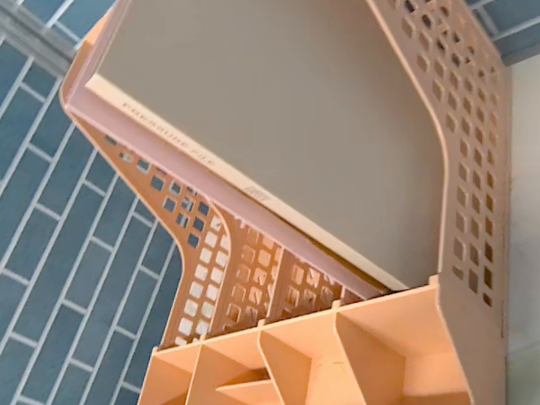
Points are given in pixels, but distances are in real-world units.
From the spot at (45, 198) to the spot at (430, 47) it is 21.1 inches.
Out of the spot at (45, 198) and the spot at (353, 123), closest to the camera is the spot at (353, 123).
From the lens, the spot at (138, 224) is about 32.4 inches away.
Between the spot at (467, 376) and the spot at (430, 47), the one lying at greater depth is the spot at (430, 47).
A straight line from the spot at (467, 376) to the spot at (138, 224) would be 23.2 inches long.
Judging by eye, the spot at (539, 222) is 16.4 inches from the camera.
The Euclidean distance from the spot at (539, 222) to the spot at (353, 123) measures 6.7 inches.
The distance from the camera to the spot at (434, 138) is 16.7 inches.
